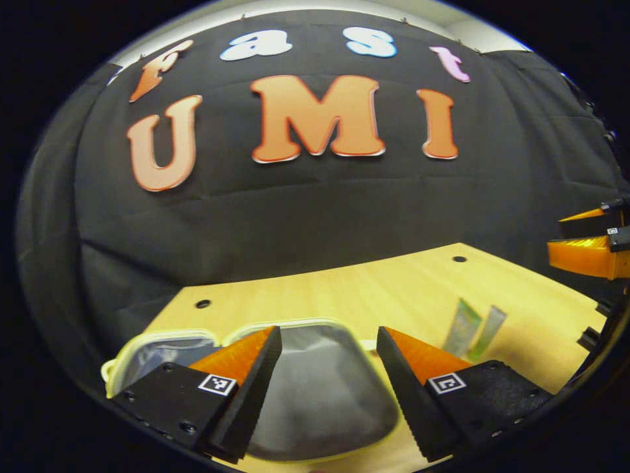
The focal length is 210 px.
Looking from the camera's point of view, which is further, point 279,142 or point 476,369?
point 279,142

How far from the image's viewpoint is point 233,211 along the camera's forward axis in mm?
259

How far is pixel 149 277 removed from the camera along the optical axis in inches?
10.73

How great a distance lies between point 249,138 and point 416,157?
0.23 meters

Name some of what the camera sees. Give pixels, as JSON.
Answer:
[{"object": "open suitcase", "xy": [315, 394]}]

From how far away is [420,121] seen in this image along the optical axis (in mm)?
246

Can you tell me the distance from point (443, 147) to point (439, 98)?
0.357ft

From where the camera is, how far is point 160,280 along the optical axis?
27.9cm

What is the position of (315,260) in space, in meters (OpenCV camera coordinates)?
(0.001, 0.040, 0.308)

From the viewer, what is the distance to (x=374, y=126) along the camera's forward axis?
24.3cm

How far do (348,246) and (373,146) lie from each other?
0.17 meters

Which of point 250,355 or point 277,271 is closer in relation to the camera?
point 250,355

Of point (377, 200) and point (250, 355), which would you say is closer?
point (250, 355)

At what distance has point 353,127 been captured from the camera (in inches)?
9.42

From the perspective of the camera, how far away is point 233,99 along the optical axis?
0.21 metres

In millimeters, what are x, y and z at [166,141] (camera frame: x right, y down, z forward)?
(-210, -150, 209)

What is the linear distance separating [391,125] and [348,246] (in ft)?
0.70

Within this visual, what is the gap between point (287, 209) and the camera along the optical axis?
0.27m
